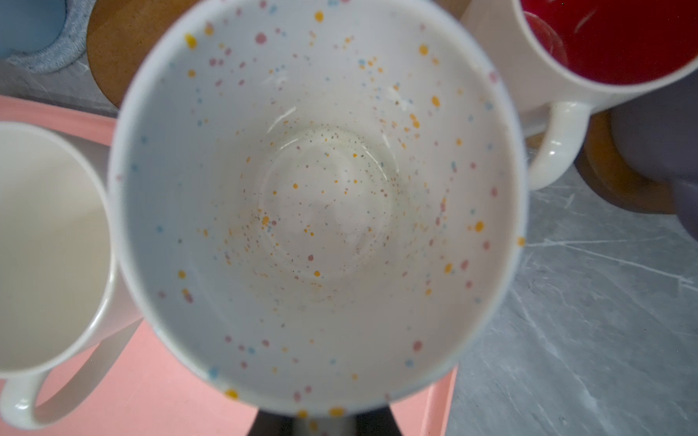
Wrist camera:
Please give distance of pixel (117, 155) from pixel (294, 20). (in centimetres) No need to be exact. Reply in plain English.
They're about 5 centimetres apart.
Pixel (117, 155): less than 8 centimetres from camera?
Yes.
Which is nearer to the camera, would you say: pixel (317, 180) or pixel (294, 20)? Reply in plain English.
Pixel (294, 20) is closer.
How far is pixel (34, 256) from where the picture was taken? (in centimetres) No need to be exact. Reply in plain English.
Around 11 centimetres.
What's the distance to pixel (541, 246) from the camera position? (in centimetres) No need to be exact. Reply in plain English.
About 19 centimetres from the camera.
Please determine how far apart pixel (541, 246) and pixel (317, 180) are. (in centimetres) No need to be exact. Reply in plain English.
Approximately 16 centimetres.
